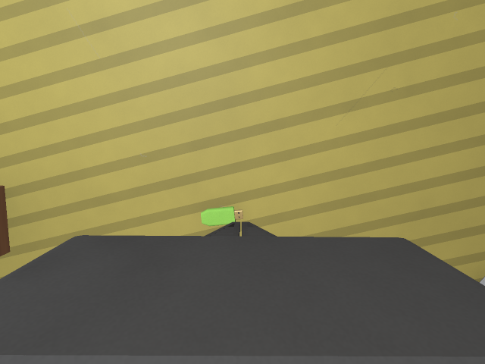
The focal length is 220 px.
The estimated depth of the plug seen at (x=220, y=216) from the camera is 18.2 centimetres.
Point (x=471, y=195) is at a depth of 18.2 centimetres.
The distance between the lens and point (x=466, y=91) is 16.7 centimetres.
Seen from the camera, point (x=305, y=178) lies at a depth of 18.2 centimetres.
